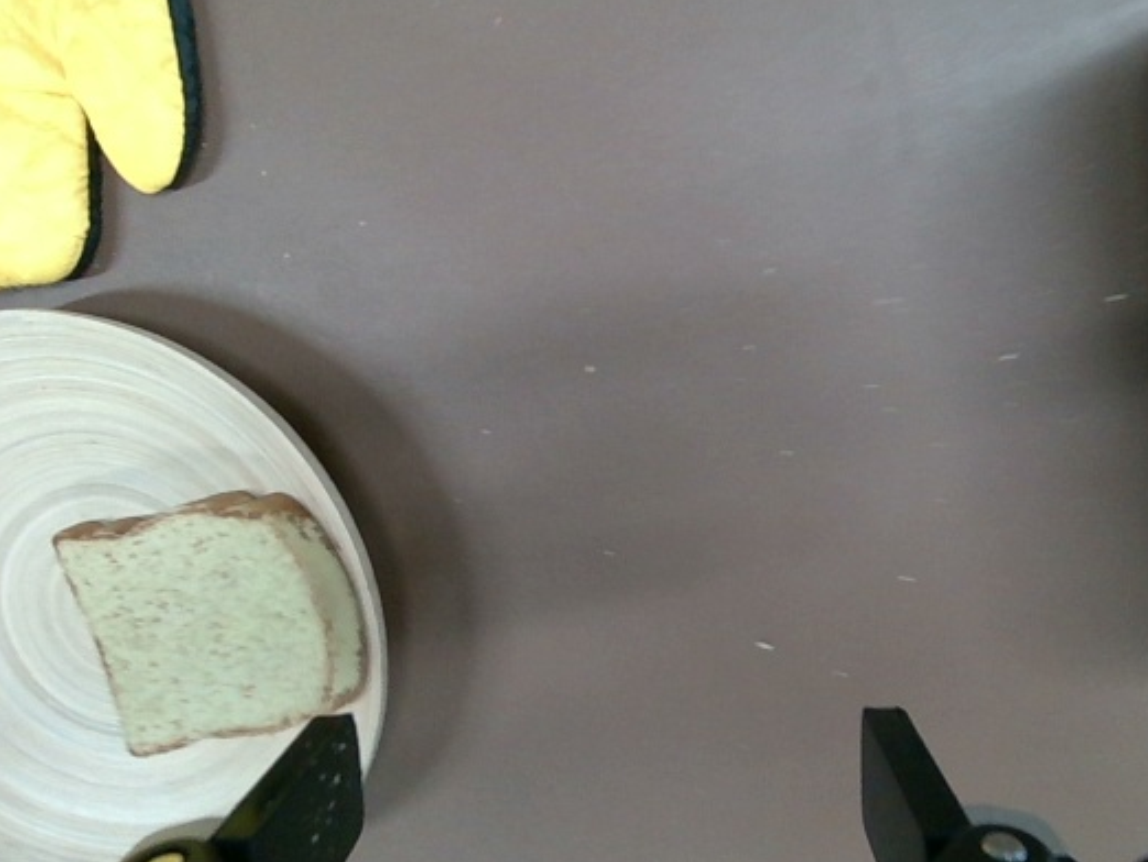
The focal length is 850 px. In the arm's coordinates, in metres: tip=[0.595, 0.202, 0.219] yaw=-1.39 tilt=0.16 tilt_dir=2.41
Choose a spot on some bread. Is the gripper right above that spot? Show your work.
Bread: pixel (218, 601)
Where the gripper would land: (702, 442)
Error right in the picture ≈ -0.212 m
Error up in the picture ≈ -0.066 m
Picture right, in the arm's axes = (cos(yaw), sin(yaw)) = (cos(-1.39), sin(-1.39)) = (0.180, -0.984)
Picture up, in the arm's axes = (-sin(yaw), cos(yaw)) = (0.984, 0.180)
Move = error right × picture right + error up × picture up = -0.212 × (0.180, -0.984) + (-0.066) × (0.984, 0.180) = (-0.103, 0.197) m
New position = tip + move = (0.595, 0.202) + (-0.103, 0.197) = (0.492, 0.399) m
Length of the move = √((-0.103)² + 0.197²) = 0.222 m
Lined up (within 0.02 m)? 0.222 ≥ 0.02, so no
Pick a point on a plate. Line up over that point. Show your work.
Plate: pixel (93, 418)
Where the gripper would land: (702, 442)
Error right in the picture ≈ -0.285 m
Error up in the picture ≈ 0.010 m
Picture right, in the arm's axes = (cos(yaw), sin(yaw)) = (cos(-1.39), sin(-1.39)) = (0.180, -0.984)
Picture up, in the arm's axes = (-sin(yaw), cos(yaw)) = (0.984, 0.180)
Move = error right × picture right + error up × picture up = -0.285 × (0.180, -0.984) + 0.010 × (0.984, 0.180) = (-0.041, 0.282) m
New position = tip + move = (0.595, 0.202) + (-0.041, 0.282) = (0.554, 0.484) m
Length of the move = √((-0.041)² + 0.282²) = 0.285 m
Lined up to begin with (within 0.02 m)? 0.285 ≥ 0.02, so no
